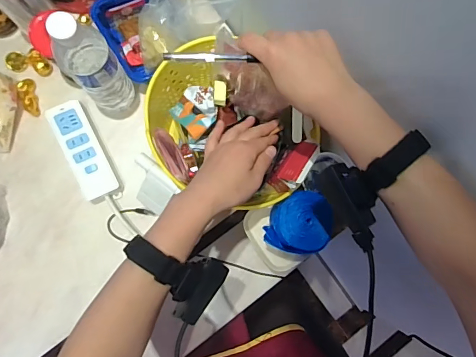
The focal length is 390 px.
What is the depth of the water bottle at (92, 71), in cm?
54.1
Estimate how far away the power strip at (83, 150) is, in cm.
63.4
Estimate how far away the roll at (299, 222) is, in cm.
57.0
